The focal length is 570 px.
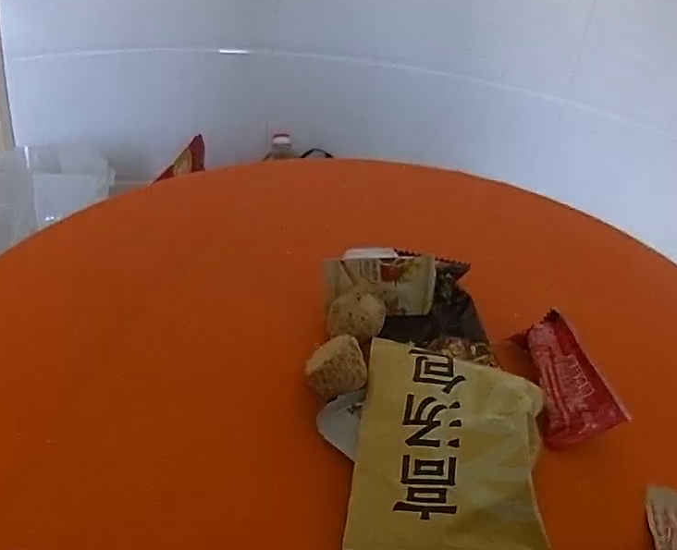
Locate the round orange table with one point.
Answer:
[129,398]

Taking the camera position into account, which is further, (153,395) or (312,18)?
(312,18)

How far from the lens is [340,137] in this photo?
1.26 metres

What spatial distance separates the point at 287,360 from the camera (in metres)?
0.34

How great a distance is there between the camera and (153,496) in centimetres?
25.1

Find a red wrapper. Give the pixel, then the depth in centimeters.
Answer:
(572, 381), 31.4 centimeters

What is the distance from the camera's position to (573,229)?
20.60 inches

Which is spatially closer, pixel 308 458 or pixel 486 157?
pixel 308 458

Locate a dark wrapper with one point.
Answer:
(441, 305)

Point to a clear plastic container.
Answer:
(36, 195)

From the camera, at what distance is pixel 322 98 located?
3.961ft

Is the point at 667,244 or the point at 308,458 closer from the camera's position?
the point at 308,458

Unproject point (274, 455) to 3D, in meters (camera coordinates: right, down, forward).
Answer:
(-0.033, 0.092, 0.283)

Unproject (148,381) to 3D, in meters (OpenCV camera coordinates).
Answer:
(-0.107, 0.059, 0.308)

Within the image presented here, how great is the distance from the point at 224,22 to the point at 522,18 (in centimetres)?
60.8

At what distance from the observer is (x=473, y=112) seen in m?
1.22

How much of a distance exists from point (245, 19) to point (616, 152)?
0.89m

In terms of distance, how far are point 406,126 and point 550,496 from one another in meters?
1.07

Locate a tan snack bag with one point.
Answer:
(441,463)

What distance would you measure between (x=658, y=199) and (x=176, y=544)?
146.5 cm

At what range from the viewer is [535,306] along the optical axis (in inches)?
16.27

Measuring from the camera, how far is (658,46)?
108.3cm
